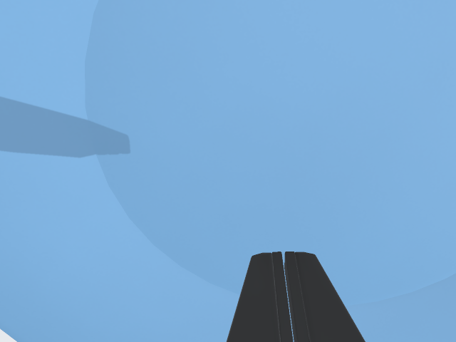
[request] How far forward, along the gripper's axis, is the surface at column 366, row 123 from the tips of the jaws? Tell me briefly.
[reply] 27 millimeters more.
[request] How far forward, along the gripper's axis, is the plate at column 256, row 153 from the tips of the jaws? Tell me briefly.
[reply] 28 millimeters more.
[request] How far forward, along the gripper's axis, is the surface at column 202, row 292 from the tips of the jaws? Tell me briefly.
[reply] 29 millimeters more.
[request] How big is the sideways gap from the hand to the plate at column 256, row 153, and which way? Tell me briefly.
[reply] I'd say 5 millimeters to the left.
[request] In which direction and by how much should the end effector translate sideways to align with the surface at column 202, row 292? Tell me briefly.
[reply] It comes to 23 millimeters to the left.
